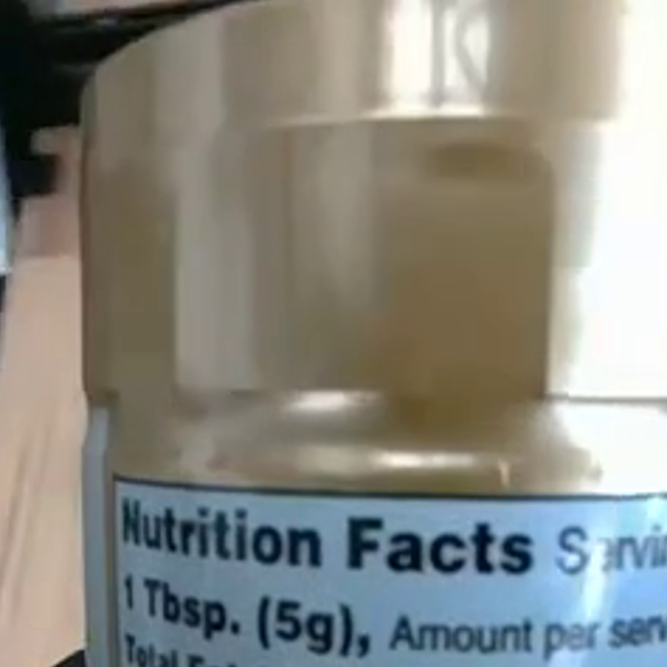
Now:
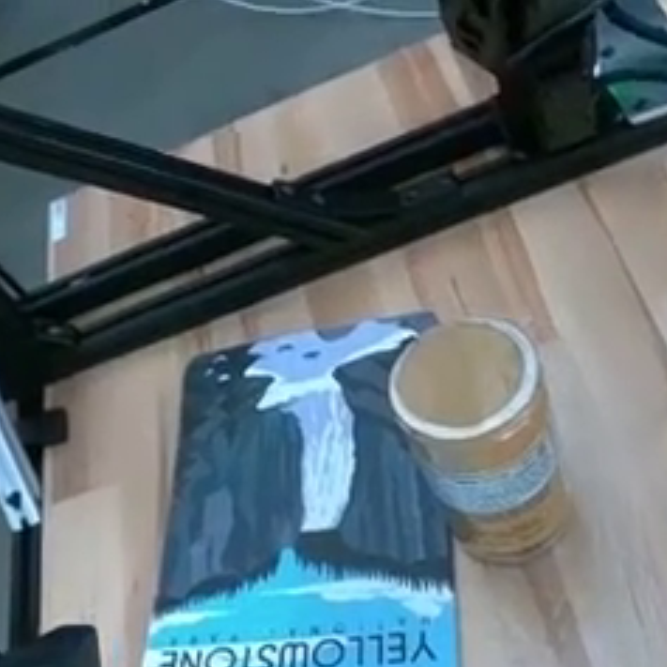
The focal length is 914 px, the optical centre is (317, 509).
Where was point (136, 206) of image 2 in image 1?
out of view
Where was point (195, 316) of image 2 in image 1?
hidden
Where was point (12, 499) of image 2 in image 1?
out of view
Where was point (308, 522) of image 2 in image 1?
hidden
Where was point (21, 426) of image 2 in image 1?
[6, 158]
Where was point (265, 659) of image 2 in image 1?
hidden
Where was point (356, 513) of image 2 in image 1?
hidden
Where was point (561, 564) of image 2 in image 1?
hidden
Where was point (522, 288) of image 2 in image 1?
hidden
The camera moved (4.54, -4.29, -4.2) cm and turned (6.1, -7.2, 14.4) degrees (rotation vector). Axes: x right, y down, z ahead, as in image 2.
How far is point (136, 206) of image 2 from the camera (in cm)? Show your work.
Match in image 1: out of view, so can't triangulate
Estimated depth ≈ 67.2 cm
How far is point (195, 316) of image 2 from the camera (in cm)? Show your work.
Match in image 1: hidden, so can't triangulate
Estimated depth ≈ 57.9 cm
